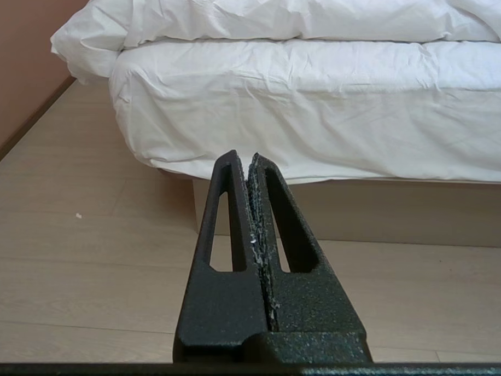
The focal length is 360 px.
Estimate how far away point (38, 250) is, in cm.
107.7
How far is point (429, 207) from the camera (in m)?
0.97
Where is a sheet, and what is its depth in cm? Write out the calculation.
Position in the image: (447, 111)
Edges: (339, 178), (340, 41)
Span in pixels = √((340 - 339)² + (178 - 41)²) = 137 px
Actual span ≈ 30.1 cm
Distance = focal length × actual span / span in pixels = 360 × 30.1 / 137 = 79.1 cm
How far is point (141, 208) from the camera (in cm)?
119.9
